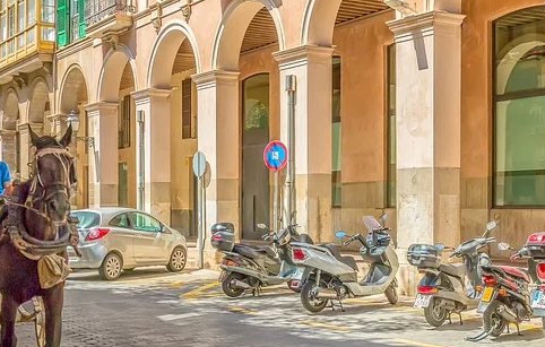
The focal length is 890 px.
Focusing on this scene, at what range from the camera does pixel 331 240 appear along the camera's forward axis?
18.5 meters

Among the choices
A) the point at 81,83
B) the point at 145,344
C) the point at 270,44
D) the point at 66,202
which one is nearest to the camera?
the point at 66,202

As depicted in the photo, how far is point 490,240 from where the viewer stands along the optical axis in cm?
1034

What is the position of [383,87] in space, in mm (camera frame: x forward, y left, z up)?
(20461, -2588, 1997)

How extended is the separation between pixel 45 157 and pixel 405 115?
8569mm

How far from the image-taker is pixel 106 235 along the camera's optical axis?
61.0 feet

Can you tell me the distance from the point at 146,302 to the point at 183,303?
627mm

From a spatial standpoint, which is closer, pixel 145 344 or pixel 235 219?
pixel 145 344

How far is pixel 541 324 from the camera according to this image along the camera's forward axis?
36.8 ft

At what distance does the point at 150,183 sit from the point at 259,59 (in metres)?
5.14

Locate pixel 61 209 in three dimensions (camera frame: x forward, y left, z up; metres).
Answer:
(6.58, 1.53, -0.26)

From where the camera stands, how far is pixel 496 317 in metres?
10.2

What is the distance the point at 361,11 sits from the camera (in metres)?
20.5

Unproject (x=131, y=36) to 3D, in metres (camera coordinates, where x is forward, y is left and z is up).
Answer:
(24.19, 3.82, 3.72)

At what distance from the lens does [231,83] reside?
2018 centimetres

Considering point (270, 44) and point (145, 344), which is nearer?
point (145, 344)

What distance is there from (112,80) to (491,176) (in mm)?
12185

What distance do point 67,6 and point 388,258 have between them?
18.5m

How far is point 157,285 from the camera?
17.2m

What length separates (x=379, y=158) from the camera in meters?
20.4

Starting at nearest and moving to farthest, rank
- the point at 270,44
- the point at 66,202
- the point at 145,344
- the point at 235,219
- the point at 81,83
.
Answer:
the point at 66,202 → the point at 145,344 → the point at 235,219 → the point at 270,44 → the point at 81,83

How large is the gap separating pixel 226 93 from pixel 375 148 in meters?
3.68
